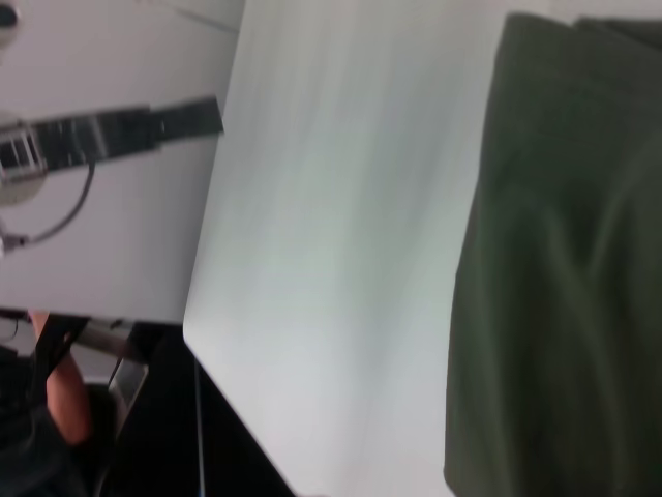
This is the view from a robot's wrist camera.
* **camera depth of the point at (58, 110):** 80.7 cm
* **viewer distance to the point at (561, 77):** 27.8 cm
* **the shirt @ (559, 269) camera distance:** 26.3 cm
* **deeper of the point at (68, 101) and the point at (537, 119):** the point at (68, 101)
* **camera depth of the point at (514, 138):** 29.3 cm
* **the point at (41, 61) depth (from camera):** 78.6 cm
